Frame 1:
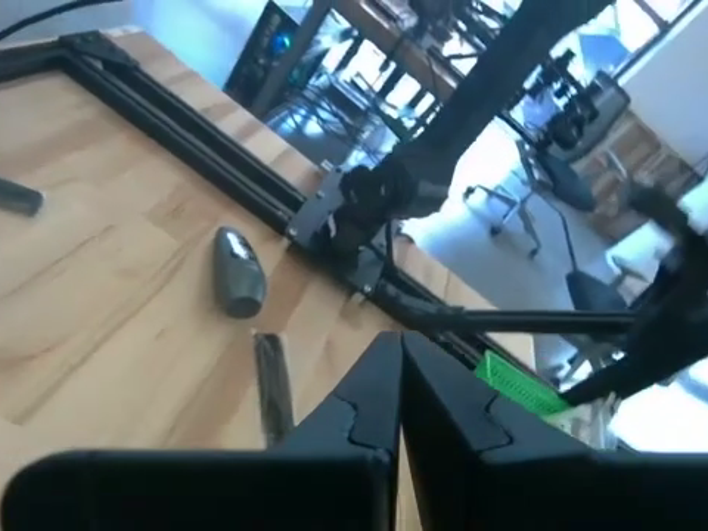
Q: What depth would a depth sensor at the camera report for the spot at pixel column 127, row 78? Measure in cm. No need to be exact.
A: 56
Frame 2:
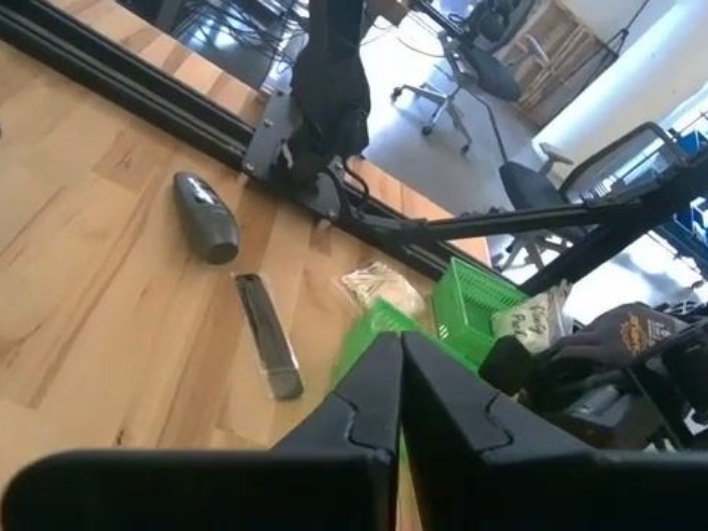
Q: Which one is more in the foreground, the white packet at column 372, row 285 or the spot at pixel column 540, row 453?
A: spot at pixel column 540, row 453
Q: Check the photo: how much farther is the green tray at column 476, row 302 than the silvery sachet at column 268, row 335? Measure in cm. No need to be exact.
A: 21
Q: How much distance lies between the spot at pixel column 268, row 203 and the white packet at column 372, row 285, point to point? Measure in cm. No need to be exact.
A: 15
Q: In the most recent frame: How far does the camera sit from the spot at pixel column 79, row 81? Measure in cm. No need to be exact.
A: 49
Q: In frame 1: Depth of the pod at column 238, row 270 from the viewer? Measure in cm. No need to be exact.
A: 44
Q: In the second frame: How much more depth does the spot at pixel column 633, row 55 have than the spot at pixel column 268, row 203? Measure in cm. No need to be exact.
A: 360
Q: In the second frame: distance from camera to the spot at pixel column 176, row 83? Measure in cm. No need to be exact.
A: 56
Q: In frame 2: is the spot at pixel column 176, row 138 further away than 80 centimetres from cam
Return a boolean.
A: false
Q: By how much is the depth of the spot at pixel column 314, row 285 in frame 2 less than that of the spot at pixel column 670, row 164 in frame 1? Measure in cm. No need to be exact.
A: 393
